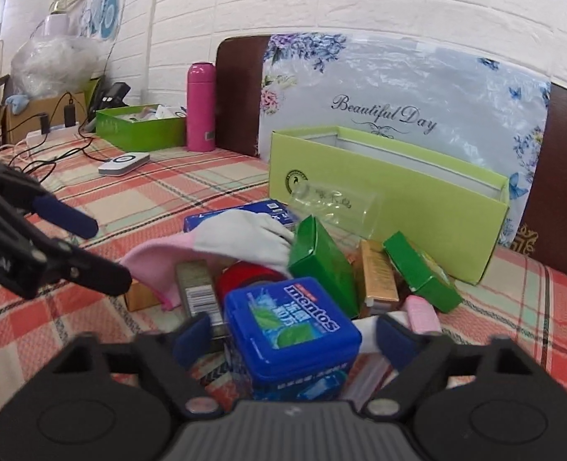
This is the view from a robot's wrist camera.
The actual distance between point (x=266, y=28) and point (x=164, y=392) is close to 65cm.
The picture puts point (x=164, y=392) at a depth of 6cm.
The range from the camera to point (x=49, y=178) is 43cm.
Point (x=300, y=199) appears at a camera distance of 37cm.
